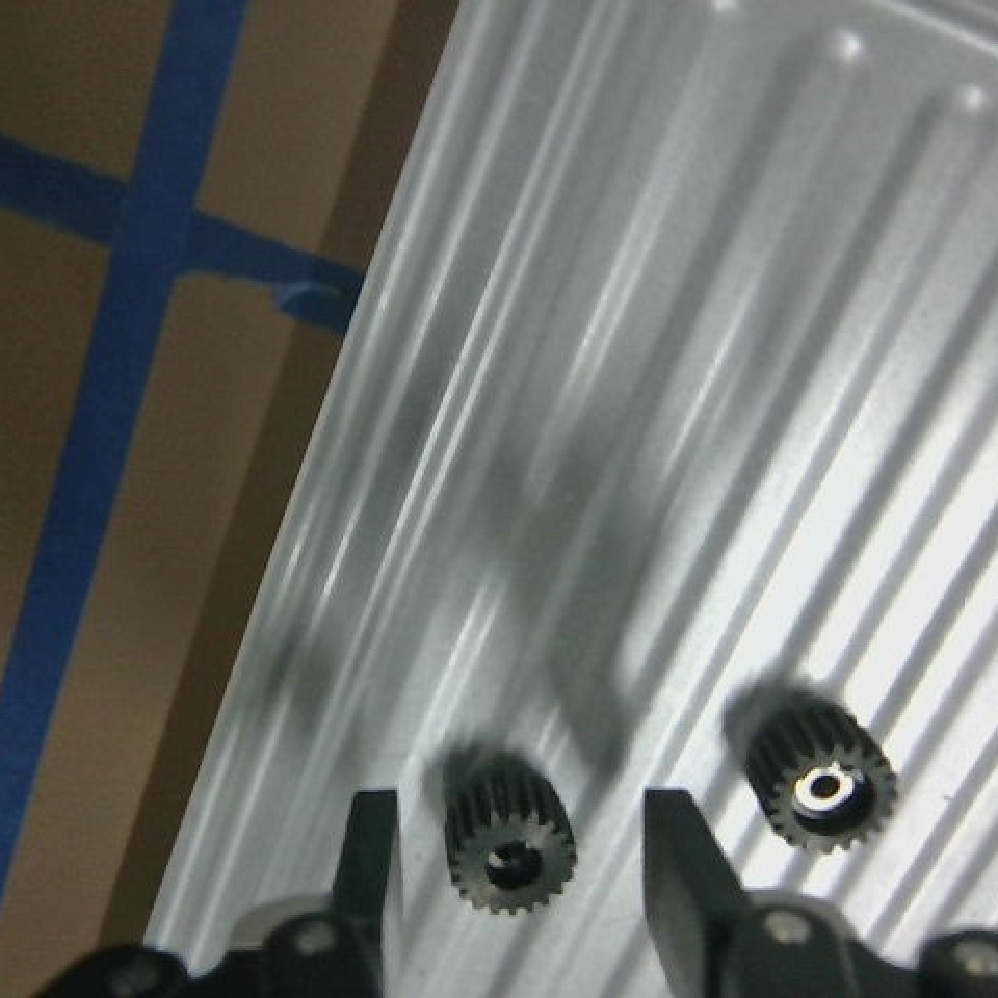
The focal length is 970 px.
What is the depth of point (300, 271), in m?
0.144
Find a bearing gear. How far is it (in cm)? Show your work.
Location: (508, 826)
Endpoints: (495, 771), (522, 909)
Size in the image = √((522 − 495)² + (909 − 771)²) = 141 px
True size ≈ 2.3 cm
Depth = focal length × true size / size in the image = 970 × 2.3 / 141 = 15.8 cm
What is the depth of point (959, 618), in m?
0.158
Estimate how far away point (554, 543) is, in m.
0.155
